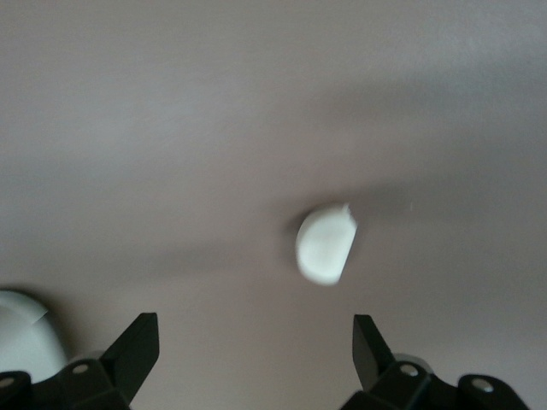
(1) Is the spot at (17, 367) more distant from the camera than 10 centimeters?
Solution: yes
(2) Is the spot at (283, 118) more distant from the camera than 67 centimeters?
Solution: no
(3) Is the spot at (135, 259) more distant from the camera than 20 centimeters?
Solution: yes
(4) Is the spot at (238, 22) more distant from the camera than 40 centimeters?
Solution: no
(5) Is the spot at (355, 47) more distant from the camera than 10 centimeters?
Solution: yes
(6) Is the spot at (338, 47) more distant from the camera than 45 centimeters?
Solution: no
